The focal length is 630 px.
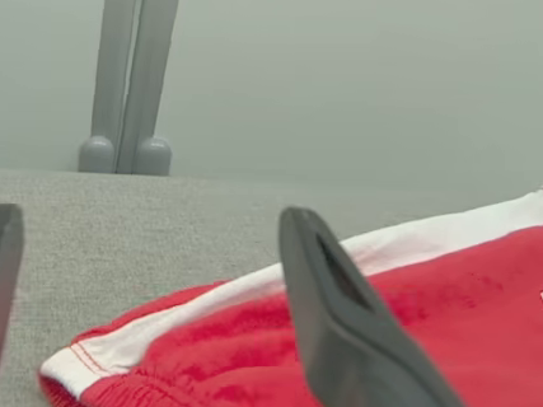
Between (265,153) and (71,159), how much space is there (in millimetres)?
234

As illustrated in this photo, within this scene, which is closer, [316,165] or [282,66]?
[282,66]

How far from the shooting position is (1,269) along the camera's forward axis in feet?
0.283

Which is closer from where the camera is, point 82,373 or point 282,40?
point 82,373

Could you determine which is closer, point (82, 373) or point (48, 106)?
point (82, 373)

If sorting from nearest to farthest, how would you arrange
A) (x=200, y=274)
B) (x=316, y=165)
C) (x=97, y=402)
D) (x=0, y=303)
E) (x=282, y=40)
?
1. (x=0, y=303)
2. (x=97, y=402)
3. (x=200, y=274)
4. (x=282, y=40)
5. (x=316, y=165)

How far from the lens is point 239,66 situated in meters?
0.692

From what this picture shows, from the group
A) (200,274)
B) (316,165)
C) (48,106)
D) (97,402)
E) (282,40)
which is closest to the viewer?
(97,402)

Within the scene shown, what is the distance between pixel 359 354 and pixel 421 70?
2.405 ft

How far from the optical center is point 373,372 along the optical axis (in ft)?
0.270

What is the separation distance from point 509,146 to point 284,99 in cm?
33.3

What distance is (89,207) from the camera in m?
0.332

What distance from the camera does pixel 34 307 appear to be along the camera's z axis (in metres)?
0.247

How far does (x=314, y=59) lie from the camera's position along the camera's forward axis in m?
0.719

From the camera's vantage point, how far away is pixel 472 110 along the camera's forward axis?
2.744ft

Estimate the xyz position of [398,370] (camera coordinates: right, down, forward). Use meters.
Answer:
(0.015, 0.021, 0.082)

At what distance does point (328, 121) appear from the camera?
0.773m

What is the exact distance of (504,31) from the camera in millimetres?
784

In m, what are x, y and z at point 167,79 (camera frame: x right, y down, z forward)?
(-0.113, -0.137, 0.671)

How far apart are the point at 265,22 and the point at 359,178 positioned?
256 millimetres

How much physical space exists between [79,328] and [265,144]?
0.537 meters

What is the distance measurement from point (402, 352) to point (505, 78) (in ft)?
2.636

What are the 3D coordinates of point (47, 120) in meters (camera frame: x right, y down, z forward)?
(-0.243, -0.093, 0.647)
